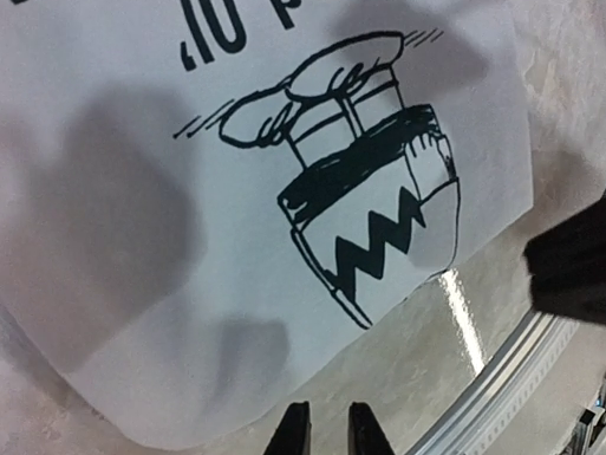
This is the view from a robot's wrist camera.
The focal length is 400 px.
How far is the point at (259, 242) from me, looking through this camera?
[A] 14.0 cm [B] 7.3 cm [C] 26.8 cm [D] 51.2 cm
[A] 14.0 cm

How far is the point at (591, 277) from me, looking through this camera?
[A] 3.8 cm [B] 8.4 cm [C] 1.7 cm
[B] 8.4 cm

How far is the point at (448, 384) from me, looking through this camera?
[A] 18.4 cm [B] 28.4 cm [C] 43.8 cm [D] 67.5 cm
[B] 28.4 cm

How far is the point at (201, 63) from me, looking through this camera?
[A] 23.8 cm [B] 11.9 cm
[B] 11.9 cm

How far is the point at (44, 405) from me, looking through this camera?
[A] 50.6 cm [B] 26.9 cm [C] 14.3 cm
[C] 14.3 cm

